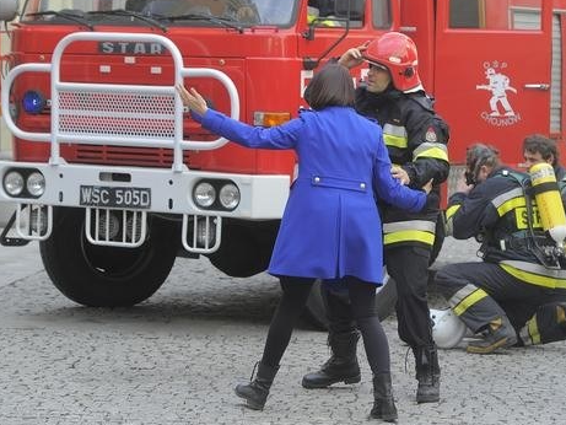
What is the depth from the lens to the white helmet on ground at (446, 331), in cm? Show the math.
Edges: (448, 308), (448, 349)
Physical size across the line of sight ≈ 23.8 cm
Size in pixels = 349 - 308 = 41 px
Focal length ≈ 1930 px
Depth = focal length × physical size / size in pixels = 1930 × 23.8 / 41 = 1120.3 cm
